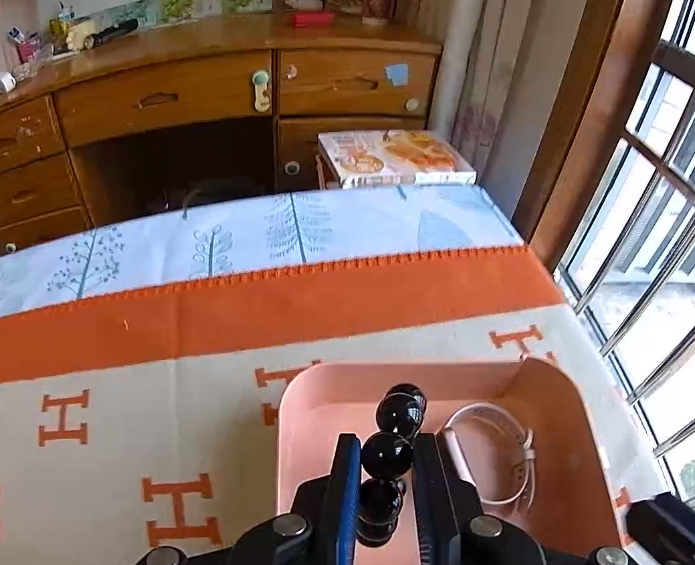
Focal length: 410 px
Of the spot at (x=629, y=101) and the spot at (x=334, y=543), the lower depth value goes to the spot at (x=334, y=543).
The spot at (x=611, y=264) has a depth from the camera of 27.0 inches.
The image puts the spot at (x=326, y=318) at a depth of 12.1 inches.
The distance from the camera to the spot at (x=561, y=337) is 12.0 inches.
